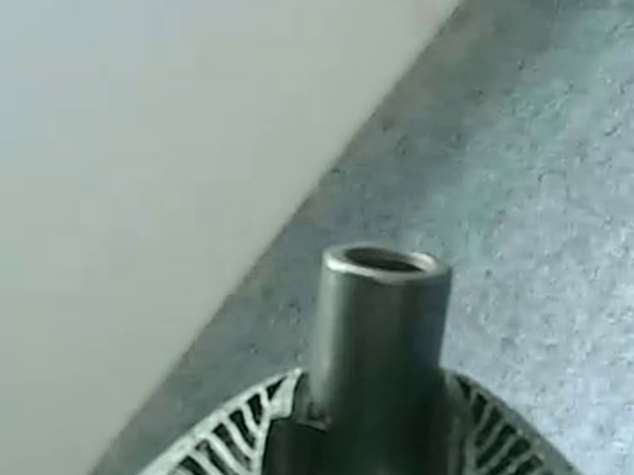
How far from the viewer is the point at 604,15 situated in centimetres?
35.5

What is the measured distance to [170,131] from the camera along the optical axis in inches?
17.00

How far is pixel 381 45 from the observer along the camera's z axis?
45.7cm

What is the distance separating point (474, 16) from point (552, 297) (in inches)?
8.39

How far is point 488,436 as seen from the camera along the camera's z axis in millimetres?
107

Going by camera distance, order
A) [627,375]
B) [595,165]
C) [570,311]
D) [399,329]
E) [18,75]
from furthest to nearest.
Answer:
[18,75], [595,165], [570,311], [627,375], [399,329]

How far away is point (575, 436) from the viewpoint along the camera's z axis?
0.25 metres

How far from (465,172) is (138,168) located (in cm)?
17.2

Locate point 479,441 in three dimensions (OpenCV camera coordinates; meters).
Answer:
(0.022, 0.027, 0.106)

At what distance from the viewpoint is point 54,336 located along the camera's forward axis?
447mm

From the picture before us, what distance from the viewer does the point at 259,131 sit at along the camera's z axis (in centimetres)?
44.9

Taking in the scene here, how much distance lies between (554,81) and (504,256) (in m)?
0.09

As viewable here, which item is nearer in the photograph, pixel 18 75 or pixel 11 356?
pixel 18 75

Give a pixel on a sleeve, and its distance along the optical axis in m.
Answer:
[379,334], 0.105 m

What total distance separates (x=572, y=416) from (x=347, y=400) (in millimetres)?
168

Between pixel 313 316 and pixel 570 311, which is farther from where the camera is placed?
pixel 313 316

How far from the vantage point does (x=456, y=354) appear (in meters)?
0.31

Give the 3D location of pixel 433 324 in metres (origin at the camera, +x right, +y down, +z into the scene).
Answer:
(0.016, 0.012, 0.108)
